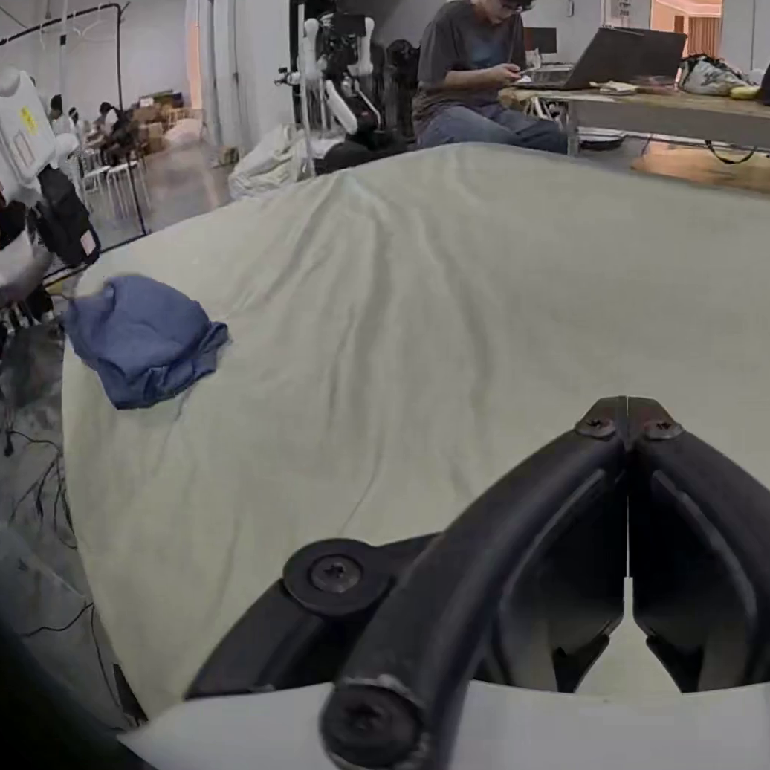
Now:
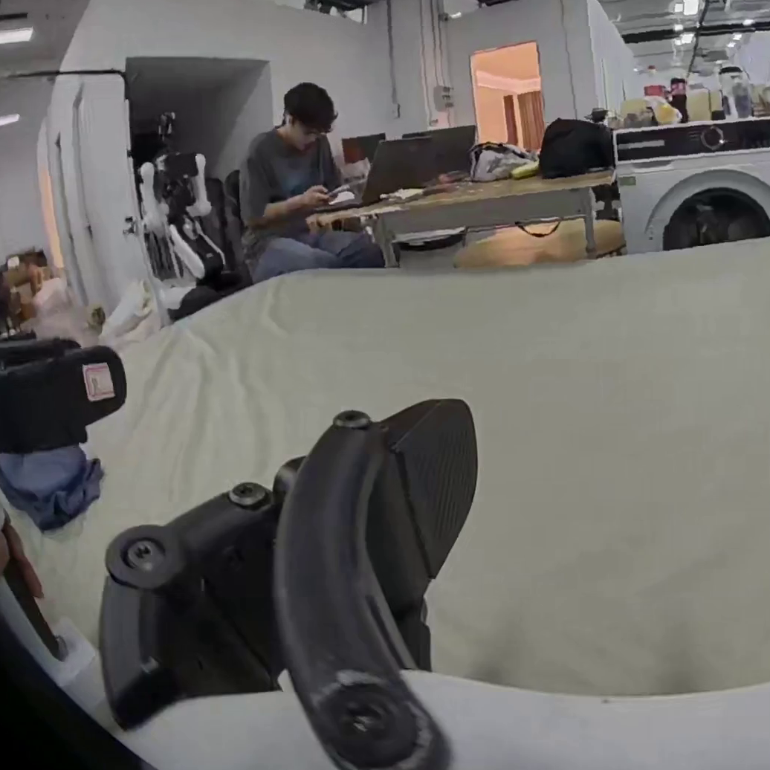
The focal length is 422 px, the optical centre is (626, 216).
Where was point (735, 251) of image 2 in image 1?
out of view
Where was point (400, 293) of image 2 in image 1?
[612, 188]
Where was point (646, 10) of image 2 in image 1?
out of view
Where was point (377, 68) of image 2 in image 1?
out of view
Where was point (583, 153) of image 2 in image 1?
out of view
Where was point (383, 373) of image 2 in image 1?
[629, 276]
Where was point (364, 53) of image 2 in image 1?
out of view
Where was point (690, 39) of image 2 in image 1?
out of view
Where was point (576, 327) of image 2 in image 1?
out of view
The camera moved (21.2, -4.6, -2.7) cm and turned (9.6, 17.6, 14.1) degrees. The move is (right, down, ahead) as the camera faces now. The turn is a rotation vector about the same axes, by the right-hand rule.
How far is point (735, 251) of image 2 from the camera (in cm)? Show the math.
Same point in image 1: out of view, so can't triangulate
Estimated depth ≈ 89.6 cm
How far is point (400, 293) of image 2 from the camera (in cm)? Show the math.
Same point in image 1: (612, 188)
Lens distortion: too large to triangulate
Estimated depth ≈ 82.7 cm
